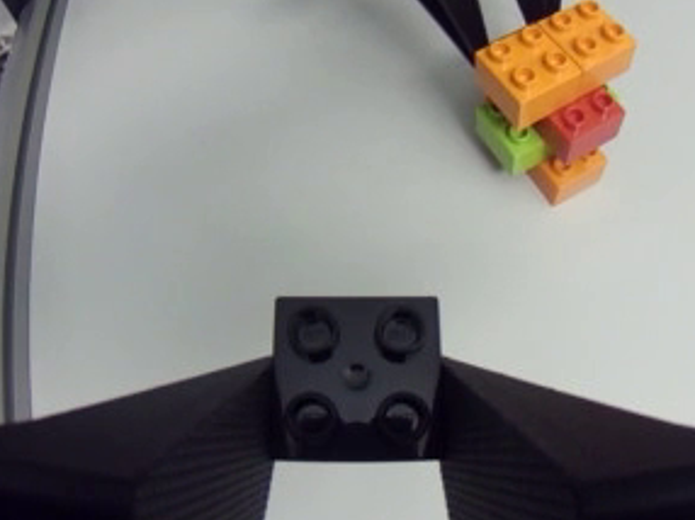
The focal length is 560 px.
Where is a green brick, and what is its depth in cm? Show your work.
Position in the image: (518, 147)
Opposite edges: (479, 109), (534, 164)
Span in pixels = sqrt((534 - 479)^2 + (164 - 109)^2) = 78 px
Real span ≈ 3.5 cm
Distance = focal length * real span / span in pixels = 560 * 3.5 / 78 = 25.1 cm
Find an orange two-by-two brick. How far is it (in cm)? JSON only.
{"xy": [567, 54], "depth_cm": 20.6}
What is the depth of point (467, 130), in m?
0.286
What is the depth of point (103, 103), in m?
0.322
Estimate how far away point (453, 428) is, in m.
0.093
